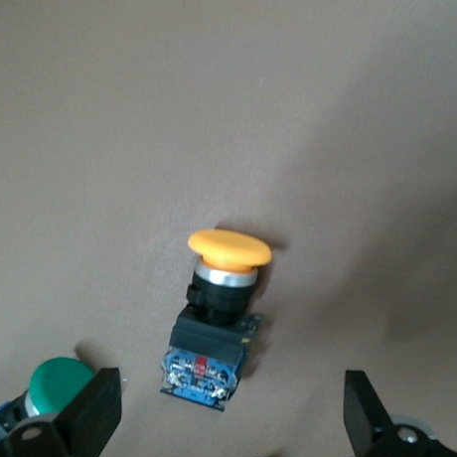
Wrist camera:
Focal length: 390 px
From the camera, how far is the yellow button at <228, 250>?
16.6 centimetres

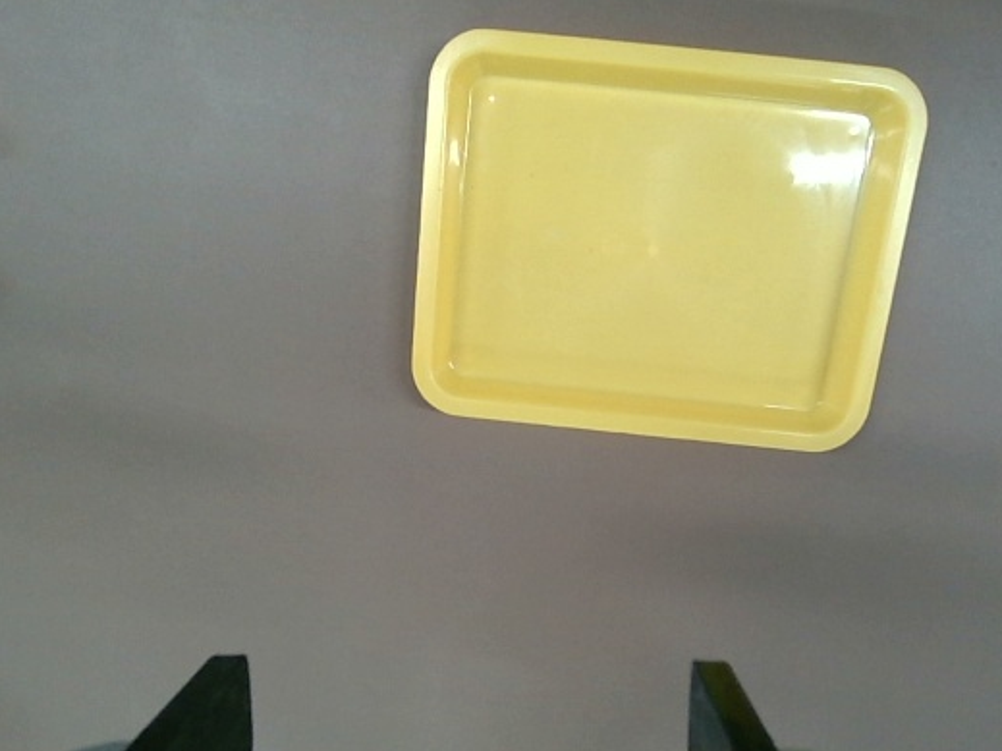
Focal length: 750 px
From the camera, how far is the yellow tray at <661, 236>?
54.3 centimetres

